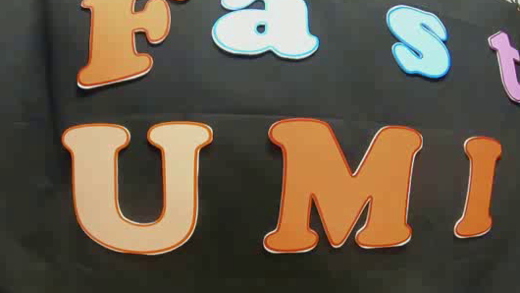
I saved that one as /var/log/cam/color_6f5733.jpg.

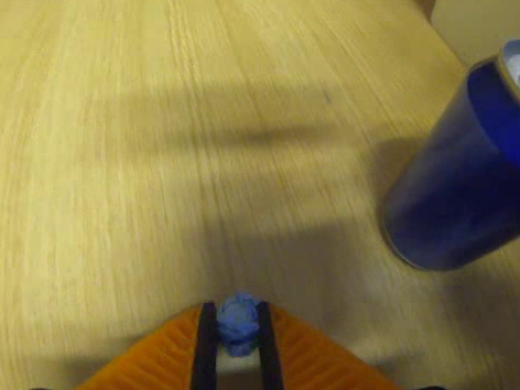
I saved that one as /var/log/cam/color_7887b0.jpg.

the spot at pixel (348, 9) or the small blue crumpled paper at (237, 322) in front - The small blue crumpled paper at (237, 322)
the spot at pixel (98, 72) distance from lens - 19.8 cm
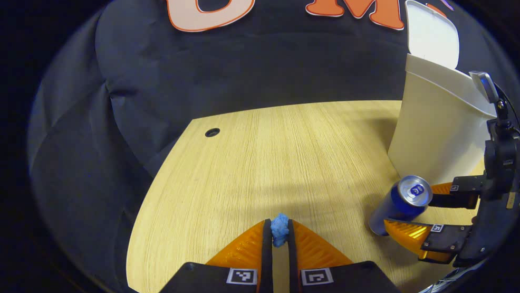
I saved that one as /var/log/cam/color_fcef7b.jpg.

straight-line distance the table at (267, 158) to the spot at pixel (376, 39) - 55.1 cm
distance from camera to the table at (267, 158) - 37.4 cm
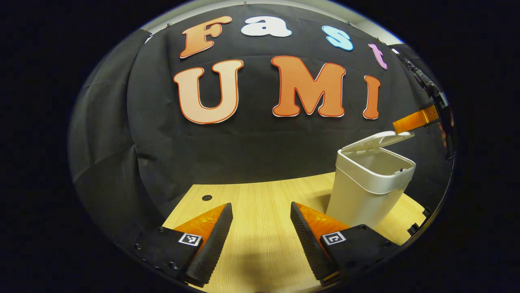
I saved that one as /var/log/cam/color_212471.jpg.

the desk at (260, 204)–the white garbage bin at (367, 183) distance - 39.8 cm
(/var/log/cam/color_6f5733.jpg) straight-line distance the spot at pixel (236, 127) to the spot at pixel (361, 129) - 27.2 cm
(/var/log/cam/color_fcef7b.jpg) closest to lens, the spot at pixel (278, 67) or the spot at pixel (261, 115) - The spot at pixel (278, 67)
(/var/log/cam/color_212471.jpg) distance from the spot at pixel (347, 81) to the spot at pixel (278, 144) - 49.6 cm
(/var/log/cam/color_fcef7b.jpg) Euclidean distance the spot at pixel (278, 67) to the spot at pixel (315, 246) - 50.7 cm
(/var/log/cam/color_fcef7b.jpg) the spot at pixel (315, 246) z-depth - 8.7 cm
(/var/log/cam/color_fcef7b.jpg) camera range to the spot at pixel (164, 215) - 29.1 cm
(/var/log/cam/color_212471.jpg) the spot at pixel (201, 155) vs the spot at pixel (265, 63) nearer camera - The spot at pixel (265, 63)
